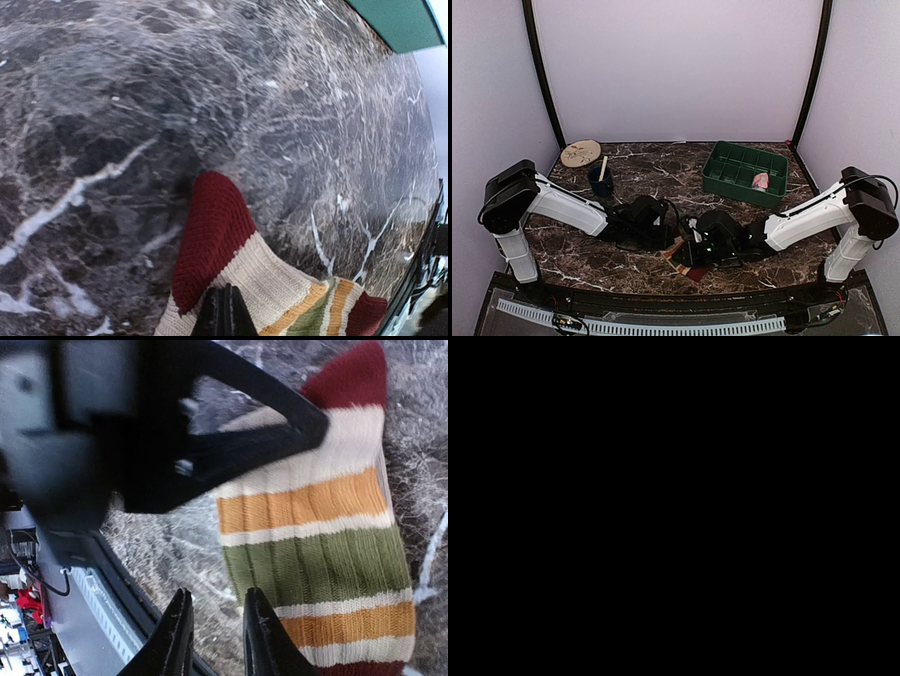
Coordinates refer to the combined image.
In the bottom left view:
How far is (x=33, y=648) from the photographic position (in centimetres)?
193.2

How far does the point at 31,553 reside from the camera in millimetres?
605

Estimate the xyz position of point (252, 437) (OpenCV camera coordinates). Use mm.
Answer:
(15, -29, 96)

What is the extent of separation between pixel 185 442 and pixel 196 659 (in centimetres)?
16.5

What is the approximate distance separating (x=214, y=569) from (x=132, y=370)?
0.426 feet

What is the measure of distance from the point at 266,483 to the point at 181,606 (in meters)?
0.078

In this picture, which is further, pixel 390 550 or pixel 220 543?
pixel 220 543

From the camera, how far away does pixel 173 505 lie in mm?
87

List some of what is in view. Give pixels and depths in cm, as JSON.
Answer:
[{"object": "sock", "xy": [315, 550], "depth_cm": 10.5}]

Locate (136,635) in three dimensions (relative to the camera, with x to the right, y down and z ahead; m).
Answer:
(-0.082, 0.128, 0.212)

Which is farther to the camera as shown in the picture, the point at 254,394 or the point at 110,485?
the point at 254,394

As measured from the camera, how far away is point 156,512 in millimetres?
85

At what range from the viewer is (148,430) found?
6.4 centimetres

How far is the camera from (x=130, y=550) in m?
0.212

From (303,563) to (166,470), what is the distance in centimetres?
7.7

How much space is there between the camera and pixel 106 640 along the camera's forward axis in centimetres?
26.0

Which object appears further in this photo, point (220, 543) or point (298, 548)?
point (220, 543)

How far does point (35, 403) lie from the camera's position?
3.1 cm
